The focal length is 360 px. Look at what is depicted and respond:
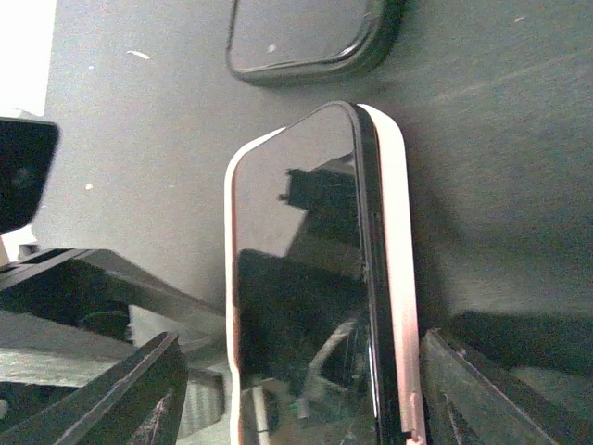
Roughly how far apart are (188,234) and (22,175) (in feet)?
0.27

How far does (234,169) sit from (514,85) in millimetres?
96

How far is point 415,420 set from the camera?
0.08 m

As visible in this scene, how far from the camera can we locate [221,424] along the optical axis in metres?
0.16

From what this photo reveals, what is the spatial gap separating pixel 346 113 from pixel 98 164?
0.28 meters

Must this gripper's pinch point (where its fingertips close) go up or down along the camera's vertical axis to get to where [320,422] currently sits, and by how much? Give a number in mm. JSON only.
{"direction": "down", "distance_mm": 21}

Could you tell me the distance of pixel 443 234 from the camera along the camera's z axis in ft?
0.32

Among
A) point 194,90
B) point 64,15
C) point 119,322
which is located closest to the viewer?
point 119,322

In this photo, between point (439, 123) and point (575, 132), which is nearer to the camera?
point (575, 132)

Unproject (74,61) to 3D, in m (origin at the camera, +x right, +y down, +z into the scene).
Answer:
(-0.231, -0.171, 0.380)

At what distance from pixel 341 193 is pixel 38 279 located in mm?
119

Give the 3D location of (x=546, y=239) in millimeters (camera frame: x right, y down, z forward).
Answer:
(57, 4, 81)

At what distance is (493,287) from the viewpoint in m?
0.09

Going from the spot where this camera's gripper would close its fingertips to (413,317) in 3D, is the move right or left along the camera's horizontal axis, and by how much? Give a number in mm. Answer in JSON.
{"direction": "right", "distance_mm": 27}

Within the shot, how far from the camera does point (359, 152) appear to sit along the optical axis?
0.303 ft

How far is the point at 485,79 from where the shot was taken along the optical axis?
92 mm

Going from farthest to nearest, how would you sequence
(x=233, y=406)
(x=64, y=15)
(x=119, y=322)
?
(x=64, y=15), (x=119, y=322), (x=233, y=406)

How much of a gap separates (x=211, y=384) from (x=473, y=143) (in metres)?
0.10

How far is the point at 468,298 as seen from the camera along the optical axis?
93 millimetres

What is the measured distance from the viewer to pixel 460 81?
0.10 meters

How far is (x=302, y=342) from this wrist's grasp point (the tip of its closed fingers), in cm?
0.9

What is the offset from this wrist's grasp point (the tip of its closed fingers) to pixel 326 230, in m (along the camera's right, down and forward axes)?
(0.006, -0.031, 0.004)

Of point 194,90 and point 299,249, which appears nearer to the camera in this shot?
point 299,249

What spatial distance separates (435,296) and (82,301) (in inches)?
5.55

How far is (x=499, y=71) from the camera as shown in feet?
0.29

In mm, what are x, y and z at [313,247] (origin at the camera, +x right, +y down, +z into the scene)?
(6, 7, 103)

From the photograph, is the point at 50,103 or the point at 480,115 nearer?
the point at 480,115
